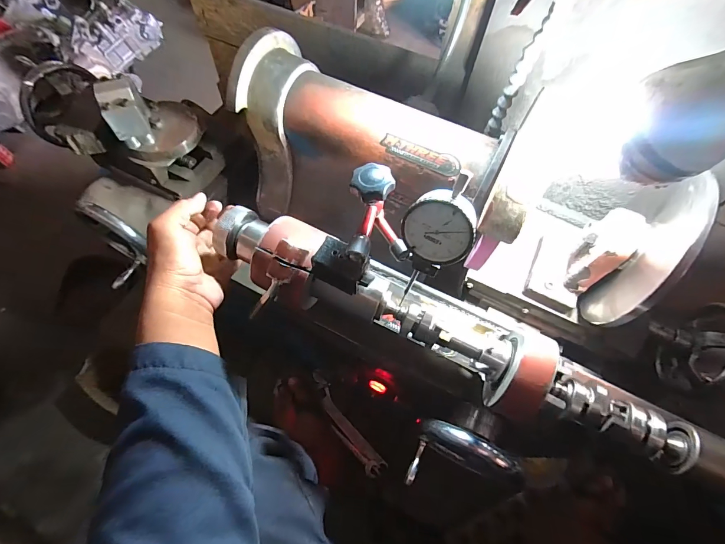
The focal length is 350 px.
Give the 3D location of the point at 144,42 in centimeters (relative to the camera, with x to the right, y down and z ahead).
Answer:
(-89.7, -94.2, 143.5)

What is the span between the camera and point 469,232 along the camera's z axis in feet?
0.854

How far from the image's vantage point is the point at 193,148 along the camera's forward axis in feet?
1.703

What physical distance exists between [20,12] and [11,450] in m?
1.663

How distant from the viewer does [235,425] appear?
12.39 inches

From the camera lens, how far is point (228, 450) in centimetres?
29.3

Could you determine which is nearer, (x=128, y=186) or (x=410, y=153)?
(x=410, y=153)

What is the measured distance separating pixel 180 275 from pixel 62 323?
40.36 inches

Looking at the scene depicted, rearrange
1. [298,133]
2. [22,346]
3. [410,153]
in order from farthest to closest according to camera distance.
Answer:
[22,346] > [298,133] > [410,153]

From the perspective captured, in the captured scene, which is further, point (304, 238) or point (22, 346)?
point (22, 346)

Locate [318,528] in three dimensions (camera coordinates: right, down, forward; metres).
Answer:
(-0.047, 0.270, 0.368)

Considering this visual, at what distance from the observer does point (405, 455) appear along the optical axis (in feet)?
2.713

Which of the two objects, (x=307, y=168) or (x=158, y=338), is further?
(x=307, y=168)

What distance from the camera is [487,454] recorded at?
39.6 cm

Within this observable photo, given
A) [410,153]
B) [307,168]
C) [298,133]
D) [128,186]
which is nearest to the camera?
[410,153]

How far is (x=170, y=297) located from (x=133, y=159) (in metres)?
0.289

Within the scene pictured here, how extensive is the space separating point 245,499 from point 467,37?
685 mm

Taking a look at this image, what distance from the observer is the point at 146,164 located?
499mm

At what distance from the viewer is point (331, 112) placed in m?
0.415

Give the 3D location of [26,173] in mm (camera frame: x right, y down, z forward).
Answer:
(-1355, -399, 1407)

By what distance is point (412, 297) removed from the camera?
0.395 metres

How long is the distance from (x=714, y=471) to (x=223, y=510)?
393mm

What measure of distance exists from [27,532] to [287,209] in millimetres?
1107
